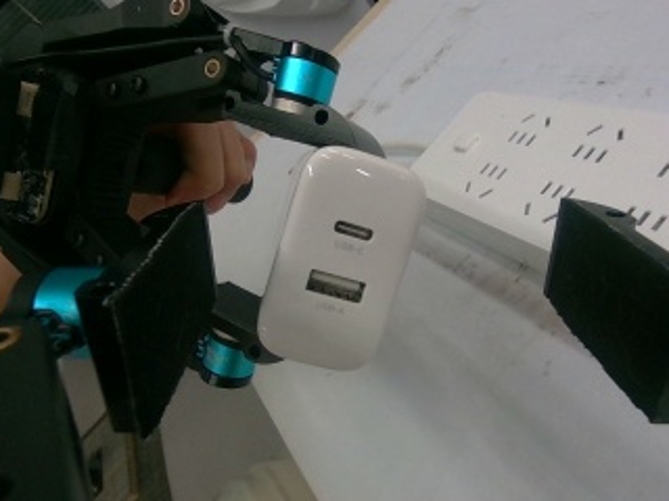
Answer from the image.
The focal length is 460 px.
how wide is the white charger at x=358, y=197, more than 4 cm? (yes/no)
No

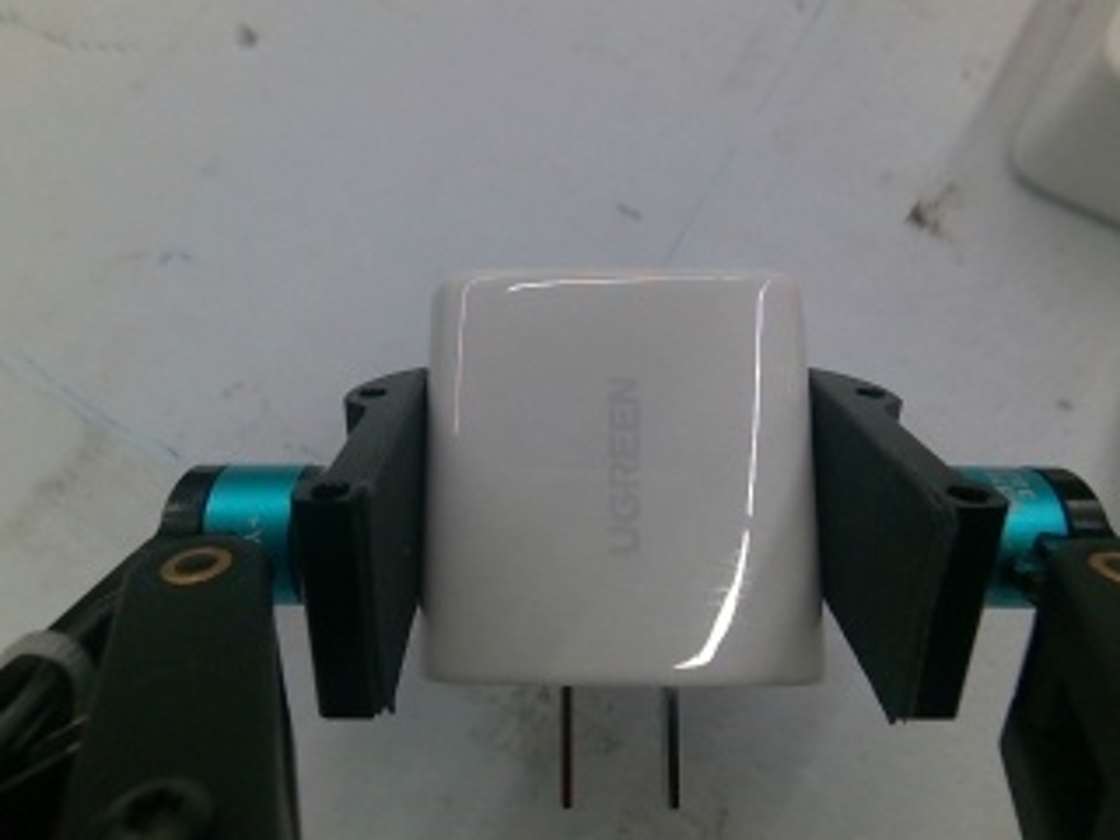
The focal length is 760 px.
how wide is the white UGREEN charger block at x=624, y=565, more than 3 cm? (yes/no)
Yes

